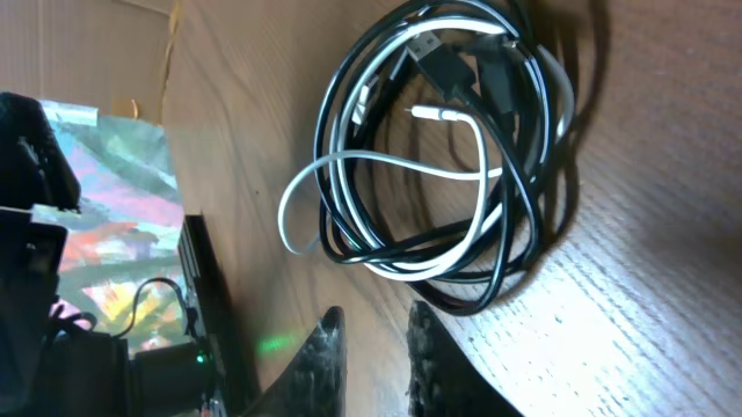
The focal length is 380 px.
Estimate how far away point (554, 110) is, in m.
0.122
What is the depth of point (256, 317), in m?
0.345
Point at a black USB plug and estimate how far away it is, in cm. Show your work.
Position in the image: (446, 71)
Opposite edges: (426, 76), (453, 52)
Apparent size = sqrt((453 - 426)^2 + (76 - 52)^2) = 36 px
Actual size ≈ 1.3 cm
Depth = focal length * actual size / apparent size = 380 * 1.3 / 36 = 13.7 cm
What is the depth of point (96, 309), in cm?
101.4
